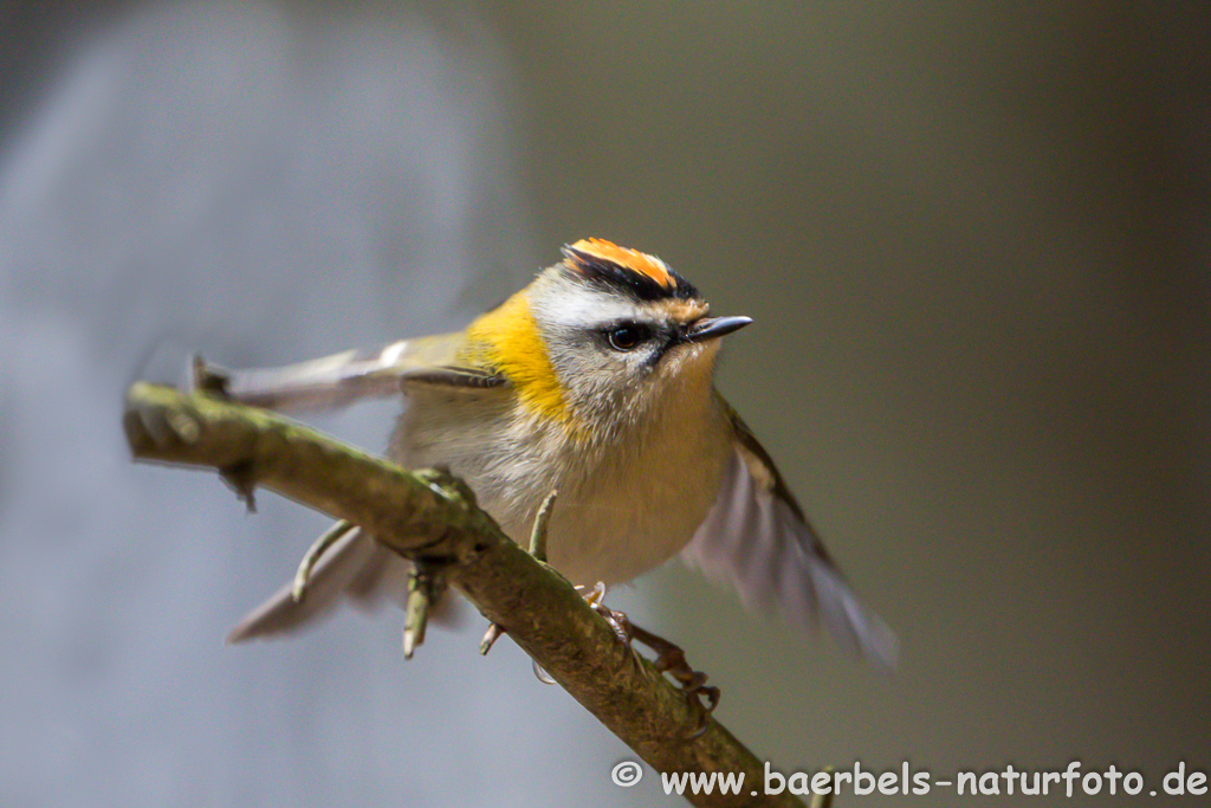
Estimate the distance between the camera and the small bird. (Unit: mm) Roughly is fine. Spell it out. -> one hundred forty-four millimetres
